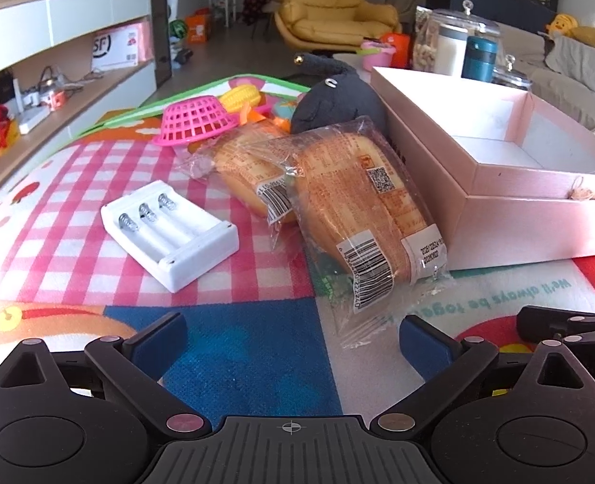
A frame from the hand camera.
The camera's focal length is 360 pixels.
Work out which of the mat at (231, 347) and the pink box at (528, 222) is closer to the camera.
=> the mat
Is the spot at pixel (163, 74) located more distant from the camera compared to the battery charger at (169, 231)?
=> yep
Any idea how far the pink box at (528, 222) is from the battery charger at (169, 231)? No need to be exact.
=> 210 millimeters
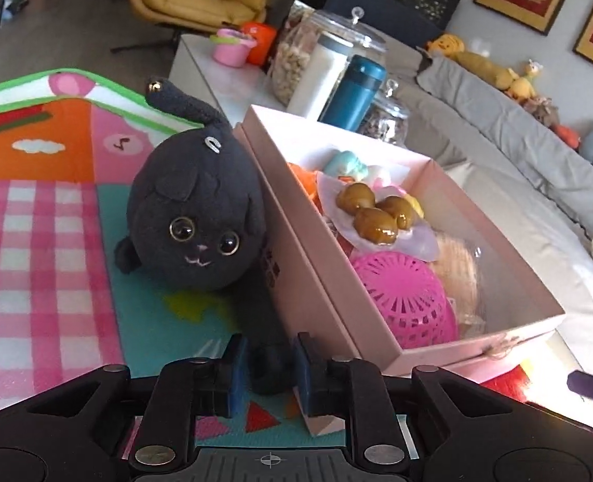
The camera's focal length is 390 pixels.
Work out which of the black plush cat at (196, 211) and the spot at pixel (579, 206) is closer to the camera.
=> the black plush cat at (196, 211)
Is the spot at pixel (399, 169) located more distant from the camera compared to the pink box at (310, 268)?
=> yep
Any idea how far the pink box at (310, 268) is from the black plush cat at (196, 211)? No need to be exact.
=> 55 millimeters
